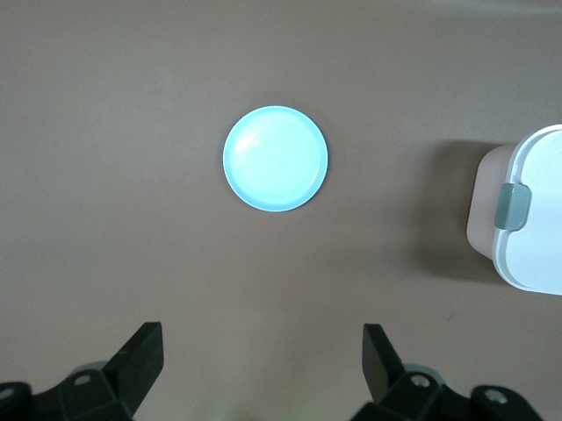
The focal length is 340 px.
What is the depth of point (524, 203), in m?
0.467
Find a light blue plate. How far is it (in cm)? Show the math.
Location: (276, 158)
Endpoints: (223, 159), (328, 159)
Apparent span = 328 - 223 = 105 px
Physical span ~ 18.8 cm
Distance = focal length * physical span / apparent span = 340 * 18.8 / 105 = 60.9 cm
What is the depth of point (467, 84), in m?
0.595
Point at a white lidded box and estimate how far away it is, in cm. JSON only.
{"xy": [536, 220], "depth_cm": 47.1}
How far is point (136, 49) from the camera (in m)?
0.599
